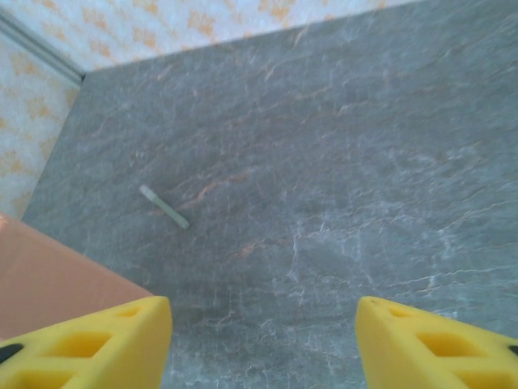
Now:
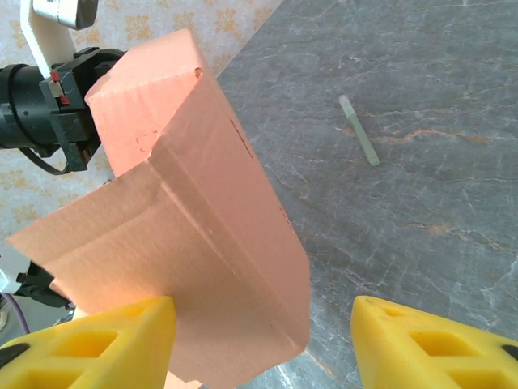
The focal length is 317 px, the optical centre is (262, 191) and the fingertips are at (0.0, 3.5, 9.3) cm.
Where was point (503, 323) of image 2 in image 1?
[306, 288]
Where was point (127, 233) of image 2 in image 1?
out of view
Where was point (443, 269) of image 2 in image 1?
[261, 275]
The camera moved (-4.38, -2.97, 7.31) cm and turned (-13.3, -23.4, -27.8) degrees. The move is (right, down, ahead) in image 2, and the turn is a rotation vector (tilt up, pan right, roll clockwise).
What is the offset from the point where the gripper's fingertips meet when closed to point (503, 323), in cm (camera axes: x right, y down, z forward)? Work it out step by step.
Match in image 1: (306, 288)
Lens distortion: small
With the camera's turn undone = (306, 288) rotated by (13.3, 23.4, 27.8) degrees = (403, 262)
Shift in x = 403 − 503 = -100 px
Pixels from centre = 403 − 262 = 141 px
Depth = (focal length × move right − pixels from centre × move ahead) ÷ shift = (317 × (-4.38) − 141 × 7.31) ÷ (-100) = (-1388.46 − 1030.71) ÷ (-100) = -2419.17 ÷ (-100) = 24.2 cm
Right of the camera ≈ 18.6 cm
Down from the camera ≈ 10.2 cm
Offset = (right, down, depth) − fingertips = (18.6, 10.2, 24.2) − (0.0, 3.5, 9.3) = (18.6, 6.7, 14.9) cm
Between the fingers? no
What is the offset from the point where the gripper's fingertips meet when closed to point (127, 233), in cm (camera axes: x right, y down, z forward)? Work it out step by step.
Match in image 1: out of view, so can't triangulate
Depth ≈ 7.7 cm
Right of the camera = (x − centre x) × depth ÷ focal length = (127 − 262) × 7.7 ÷ 317 = -3.3 cm
Down from the camera = (y − centre y) × depth ÷ focal length = (233 − 191) × 7.7 ÷ 317 = 1.0 cm
Offset = (right, down, depth) − fingertips = (-3.3, 1.0, 7.7) − (0.0, 3.5, 9.3) = (-3.3, -2.5, -1.6) cm
Between the fingers? no
